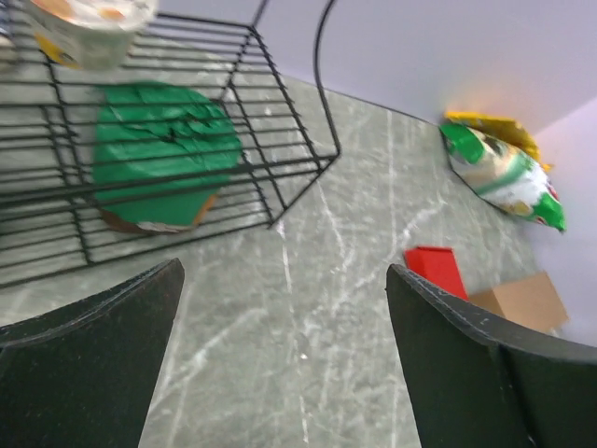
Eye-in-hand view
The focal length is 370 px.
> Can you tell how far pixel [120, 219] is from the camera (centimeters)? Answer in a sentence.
The camera sees pixel [120, 219] at a depth of 34.4 centimeters.
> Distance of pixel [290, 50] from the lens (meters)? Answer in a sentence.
Seen from the camera, pixel [290, 50] lies at a depth of 0.586 meters.
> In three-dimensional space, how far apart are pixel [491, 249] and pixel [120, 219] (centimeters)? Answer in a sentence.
The Euclidean distance from pixel [491, 249] to pixel [120, 219] measures 65.1 centimeters.
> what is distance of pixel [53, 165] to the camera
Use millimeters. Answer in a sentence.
The distance from the camera to pixel [53, 165] is 373 millimeters.
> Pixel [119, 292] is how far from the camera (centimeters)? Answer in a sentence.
The distance from the camera to pixel [119, 292] is 10.5 centimeters.
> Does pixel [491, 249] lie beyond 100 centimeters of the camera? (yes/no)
No
